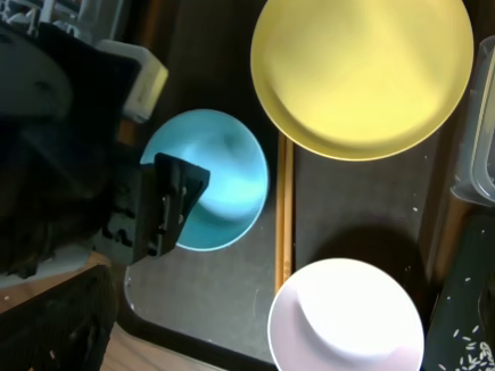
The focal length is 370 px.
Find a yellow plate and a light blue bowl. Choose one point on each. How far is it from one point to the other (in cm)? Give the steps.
Yellow plate: at (363, 42), depth ~ 33.0 cm
Light blue bowl: at (201, 137), depth ~ 34.9 cm
Difference across the image ~ 17.1 cm
Depth difference = 34.9 - 33.0 = 1.9 cm
Distance = sqrt(difference across the image**2 + depth difference**2) = sqrt(17.1**2 + 1.9**2) = 17.2 cm
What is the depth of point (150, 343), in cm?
36.7
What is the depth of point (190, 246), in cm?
32.3
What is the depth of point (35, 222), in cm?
16.5
